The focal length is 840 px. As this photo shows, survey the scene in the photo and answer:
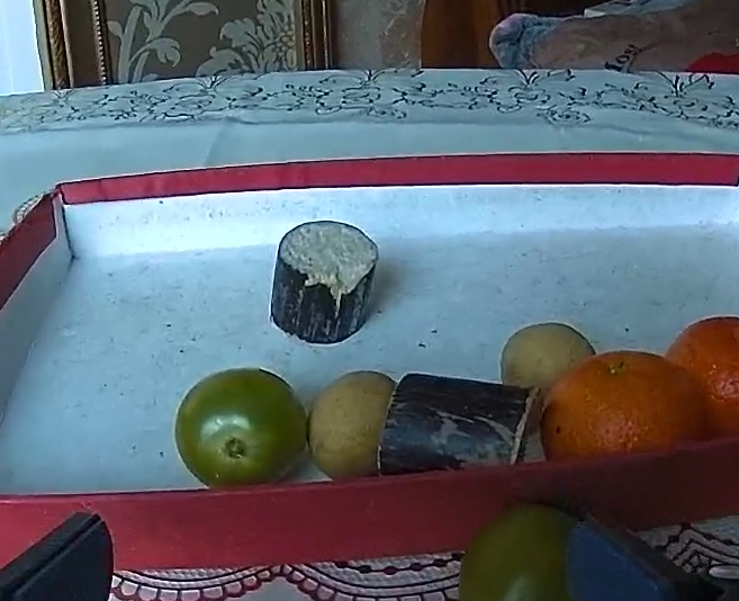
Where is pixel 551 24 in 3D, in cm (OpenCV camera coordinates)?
(27.8, -42.0, 121.8)

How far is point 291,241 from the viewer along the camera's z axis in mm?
286

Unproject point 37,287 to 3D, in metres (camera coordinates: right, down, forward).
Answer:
(-0.127, -0.005, 0.307)

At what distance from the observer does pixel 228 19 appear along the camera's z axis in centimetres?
100.5

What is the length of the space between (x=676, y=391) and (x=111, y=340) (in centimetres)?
19.2

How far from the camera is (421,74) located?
642 millimetres

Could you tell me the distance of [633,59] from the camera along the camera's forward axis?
3.497 feet

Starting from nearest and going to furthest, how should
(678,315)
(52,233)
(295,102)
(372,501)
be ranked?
(372,501) → (678,315) → (52,233) → (295,102)

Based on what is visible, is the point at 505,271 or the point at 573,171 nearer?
the point at 505,271

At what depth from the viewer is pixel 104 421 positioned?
252 mm

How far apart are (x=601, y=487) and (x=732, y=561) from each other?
0.045 meters

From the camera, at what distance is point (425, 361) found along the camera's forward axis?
28.0cm

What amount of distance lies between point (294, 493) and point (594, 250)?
21.2cm

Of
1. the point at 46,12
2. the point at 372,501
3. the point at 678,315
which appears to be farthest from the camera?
the point at 46,12

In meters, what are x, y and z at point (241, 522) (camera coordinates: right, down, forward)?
(-0.028, 0.049, 0.182)

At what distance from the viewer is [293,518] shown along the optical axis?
182 millimetres

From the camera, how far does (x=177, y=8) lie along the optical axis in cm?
94.8

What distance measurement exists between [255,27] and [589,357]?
0.901m

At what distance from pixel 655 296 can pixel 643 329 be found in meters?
0.025

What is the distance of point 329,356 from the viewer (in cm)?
28.3

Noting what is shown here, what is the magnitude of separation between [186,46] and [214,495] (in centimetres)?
89.1

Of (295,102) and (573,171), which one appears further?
(295,102)

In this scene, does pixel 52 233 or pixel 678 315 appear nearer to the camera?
pixel 678 315
